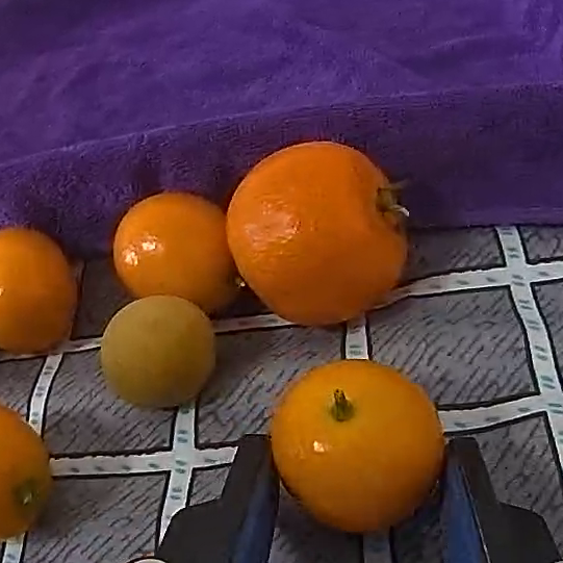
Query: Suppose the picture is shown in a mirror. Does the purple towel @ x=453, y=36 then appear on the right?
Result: no
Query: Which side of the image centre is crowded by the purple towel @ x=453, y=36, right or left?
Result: right
